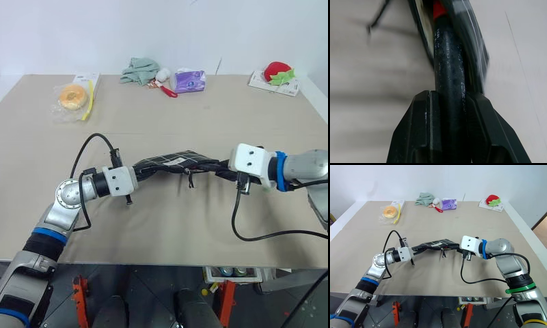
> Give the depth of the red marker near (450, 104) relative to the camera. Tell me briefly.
Its depth is about 8.3 centimeters.
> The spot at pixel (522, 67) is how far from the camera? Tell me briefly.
27.0 centimeters.
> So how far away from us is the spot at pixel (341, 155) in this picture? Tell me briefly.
Estimated at 11.2 centimeters.
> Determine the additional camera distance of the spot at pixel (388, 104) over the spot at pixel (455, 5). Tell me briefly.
Something like 4.5 centimeters.
